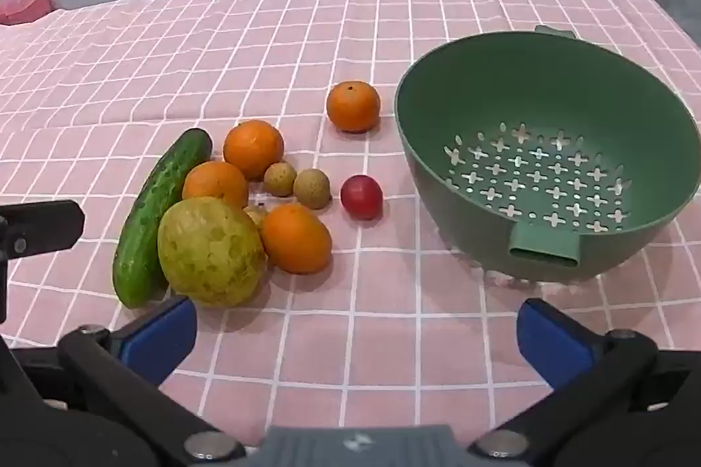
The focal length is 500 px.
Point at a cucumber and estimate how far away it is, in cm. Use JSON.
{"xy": [138, 280], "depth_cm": 28.2}
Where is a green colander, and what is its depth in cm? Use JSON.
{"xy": [551, 157], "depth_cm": 36.5}
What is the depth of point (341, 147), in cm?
39.3
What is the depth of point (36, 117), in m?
0.476
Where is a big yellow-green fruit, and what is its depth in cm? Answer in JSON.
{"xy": [212, 258], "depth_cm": 25.8}
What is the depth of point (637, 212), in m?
0.301
